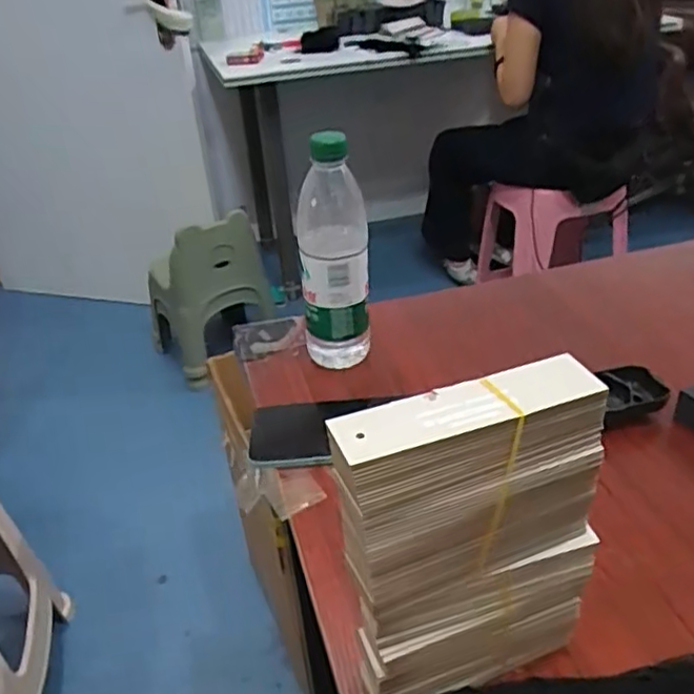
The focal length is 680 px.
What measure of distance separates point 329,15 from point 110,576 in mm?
1658

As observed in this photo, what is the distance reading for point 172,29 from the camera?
1.890 m

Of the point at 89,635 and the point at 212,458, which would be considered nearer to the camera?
the point at 89,635

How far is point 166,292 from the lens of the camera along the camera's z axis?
74.96 inches

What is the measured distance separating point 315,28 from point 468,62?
57.0 cm

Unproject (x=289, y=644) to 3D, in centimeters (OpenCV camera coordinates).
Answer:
(-10.0, 51.9, 118.9)

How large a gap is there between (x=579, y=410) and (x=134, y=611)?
1.249 m

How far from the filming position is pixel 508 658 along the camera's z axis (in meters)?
0.399

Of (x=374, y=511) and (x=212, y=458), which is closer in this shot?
(x=374, y=511)

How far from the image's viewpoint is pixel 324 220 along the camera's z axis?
2.118 feet

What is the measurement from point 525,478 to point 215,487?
4.159 feet

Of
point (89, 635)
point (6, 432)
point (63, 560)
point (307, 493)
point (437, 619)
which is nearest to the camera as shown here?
point (437, 619)

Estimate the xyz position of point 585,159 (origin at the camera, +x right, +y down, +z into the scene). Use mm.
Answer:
(615, -485, 1757)

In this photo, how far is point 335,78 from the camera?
178.9 centimetres

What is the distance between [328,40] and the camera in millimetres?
2116

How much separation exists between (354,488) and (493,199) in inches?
68.43

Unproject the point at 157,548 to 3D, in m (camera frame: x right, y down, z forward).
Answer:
(-0.405, 0.429, 1.449)

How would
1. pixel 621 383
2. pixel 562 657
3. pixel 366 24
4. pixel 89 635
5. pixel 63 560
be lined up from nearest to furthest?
pixel 562 657 < pixel 621 383 < pixel 89 635 < pixel 63 560 < pixel 366 24

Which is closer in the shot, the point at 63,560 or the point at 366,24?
the point at 63,560

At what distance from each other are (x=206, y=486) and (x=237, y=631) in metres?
0.367

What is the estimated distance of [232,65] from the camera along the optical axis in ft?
5.814

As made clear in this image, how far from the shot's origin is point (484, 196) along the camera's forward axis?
6.421ft

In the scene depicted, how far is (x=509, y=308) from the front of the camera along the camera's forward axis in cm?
78.1
